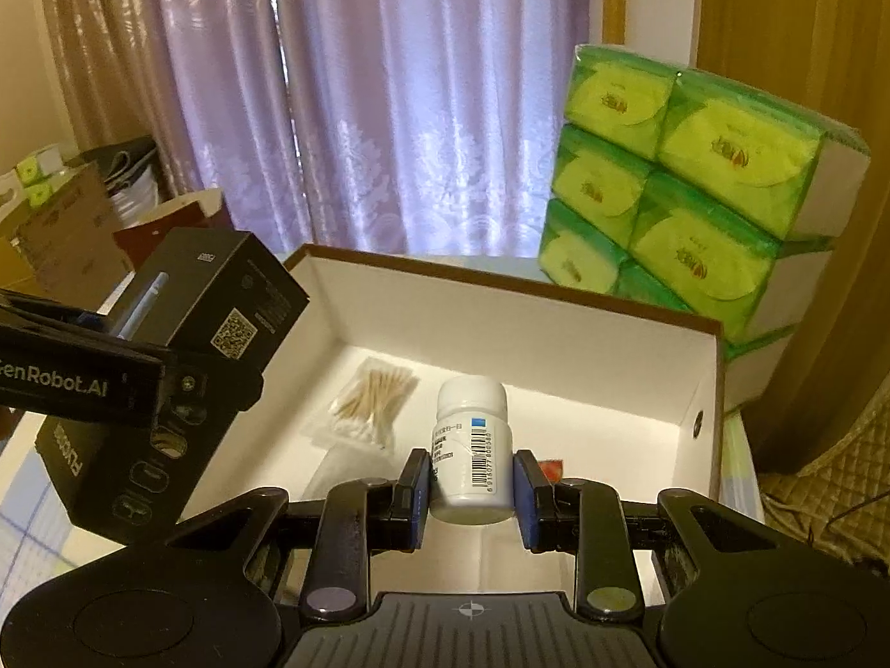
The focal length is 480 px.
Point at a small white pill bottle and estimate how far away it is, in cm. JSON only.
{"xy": [470, 434], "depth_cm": 13.2}
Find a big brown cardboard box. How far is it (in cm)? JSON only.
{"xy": [72, 228], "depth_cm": 90.6}
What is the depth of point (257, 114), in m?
1.21
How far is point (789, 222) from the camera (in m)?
0.24
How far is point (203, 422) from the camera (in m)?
0.16
